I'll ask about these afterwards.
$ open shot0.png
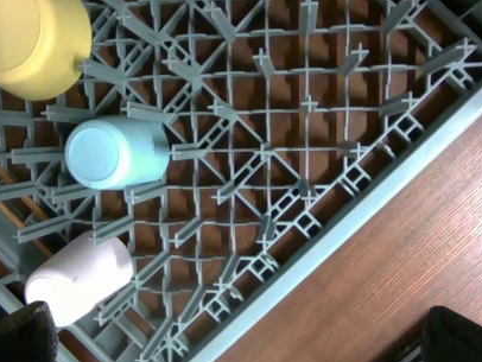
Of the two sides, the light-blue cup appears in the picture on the left.
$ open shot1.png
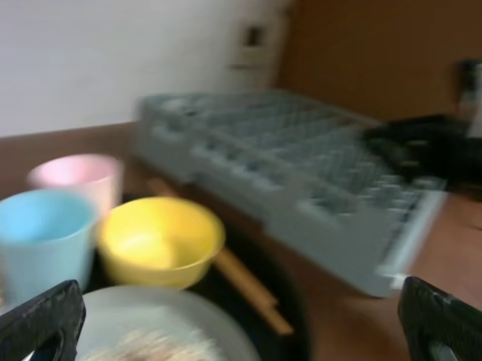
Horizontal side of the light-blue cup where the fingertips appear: right
